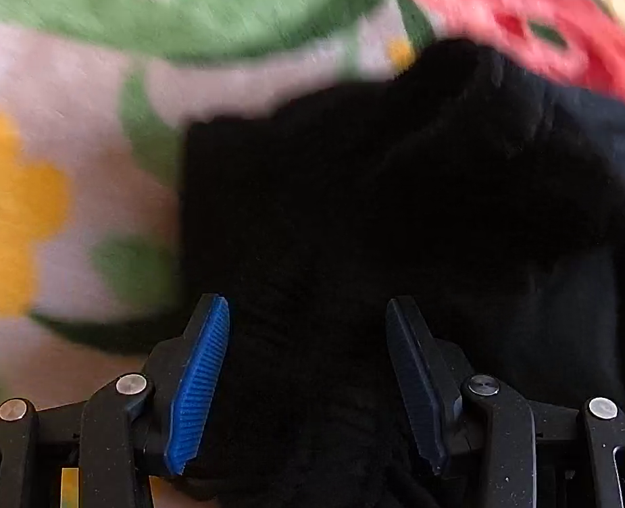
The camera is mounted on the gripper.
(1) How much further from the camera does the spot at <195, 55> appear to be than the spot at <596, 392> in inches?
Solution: It's 1.6 in deeper.
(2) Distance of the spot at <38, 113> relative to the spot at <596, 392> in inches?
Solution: They're about 10.2 in apart.
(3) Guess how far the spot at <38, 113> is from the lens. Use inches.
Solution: It's about 5.5 in away.
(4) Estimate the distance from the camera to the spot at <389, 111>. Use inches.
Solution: 5.4 in.
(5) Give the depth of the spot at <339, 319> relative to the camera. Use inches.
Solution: The spot at <339, 319> sits about 5.1 in away.
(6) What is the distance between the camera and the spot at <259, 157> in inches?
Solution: Estimated at 6.0 in.
